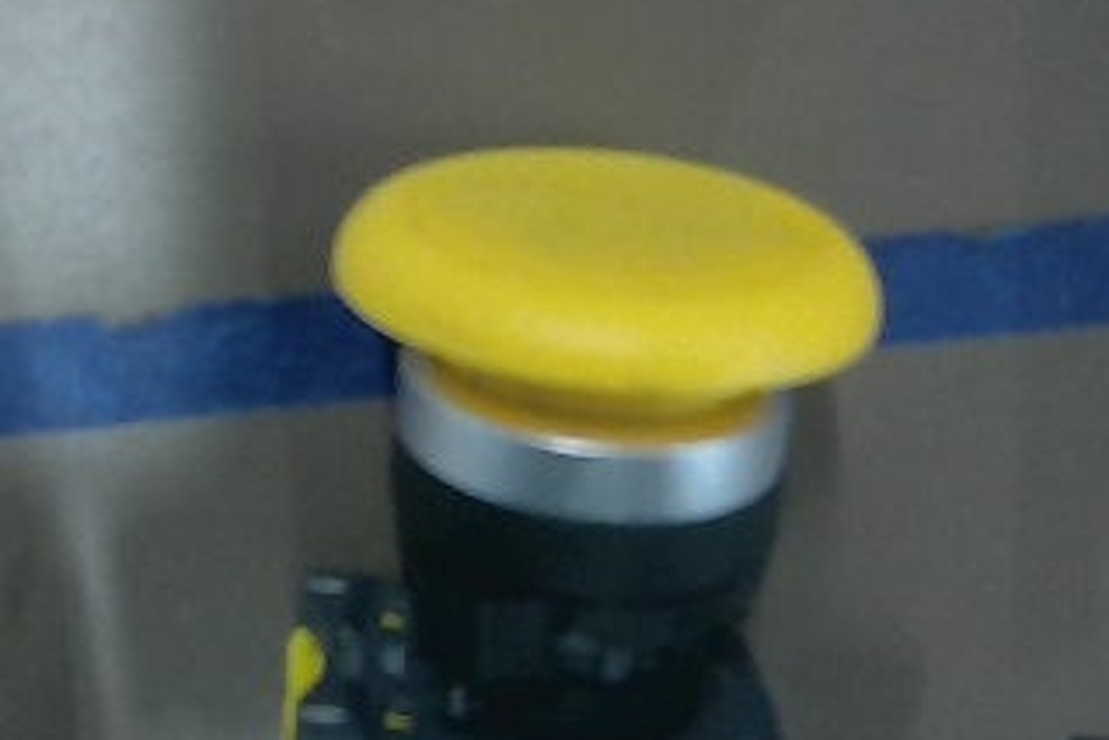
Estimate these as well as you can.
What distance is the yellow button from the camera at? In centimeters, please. About 11.0 cm
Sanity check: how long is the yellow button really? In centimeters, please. About 3.9 cm
